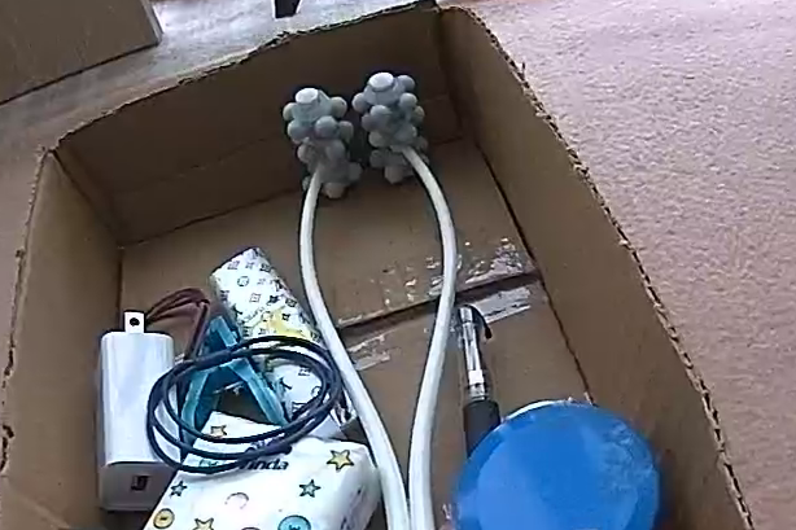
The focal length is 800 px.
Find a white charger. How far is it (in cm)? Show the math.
Pixel: (134, 410)
Opposite edges: (136, 324), (136, 511)
Size in the image = 511 − 324 = 187 px
Actual size ≈ 5.8 cm
Depth = focal length × actual size / size in the image = 800 × 5.8 / 187 = 24.8 cm
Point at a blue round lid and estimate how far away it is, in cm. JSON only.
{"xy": [558, 481], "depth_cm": 17.6}
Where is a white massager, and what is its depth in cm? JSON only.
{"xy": [423, 473], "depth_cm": 21.3}
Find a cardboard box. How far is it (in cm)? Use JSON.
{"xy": [633, 267], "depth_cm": 18.0}
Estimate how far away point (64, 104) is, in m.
0.435
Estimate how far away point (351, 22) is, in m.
0.273
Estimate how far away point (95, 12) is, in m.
0.426
